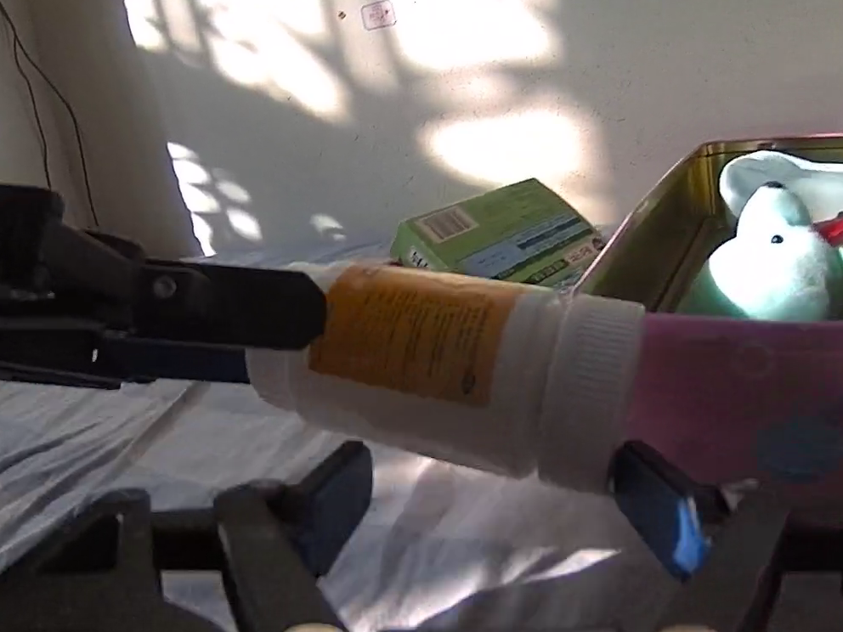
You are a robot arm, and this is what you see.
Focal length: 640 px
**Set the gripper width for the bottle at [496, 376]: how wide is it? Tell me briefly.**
Maybe 1.7 inches.

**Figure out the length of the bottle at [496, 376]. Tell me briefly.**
About 2.9 inches.

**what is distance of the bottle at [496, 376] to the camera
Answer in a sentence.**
Its depth is about 5.6 inches.

